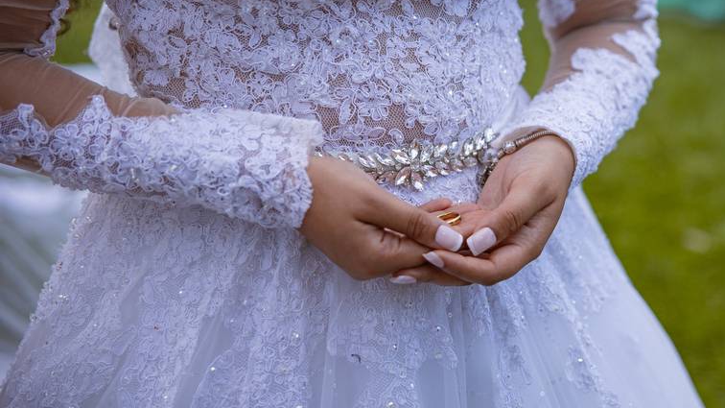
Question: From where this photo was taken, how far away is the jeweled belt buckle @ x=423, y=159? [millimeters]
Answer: 941

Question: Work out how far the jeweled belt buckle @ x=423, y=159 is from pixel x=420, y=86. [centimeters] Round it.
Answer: 5

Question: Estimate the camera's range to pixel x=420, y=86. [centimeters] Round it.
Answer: 93

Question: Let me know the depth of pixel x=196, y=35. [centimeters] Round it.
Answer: 90

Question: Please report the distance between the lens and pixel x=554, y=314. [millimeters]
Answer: 987

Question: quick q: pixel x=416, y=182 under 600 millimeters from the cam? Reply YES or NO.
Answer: NO

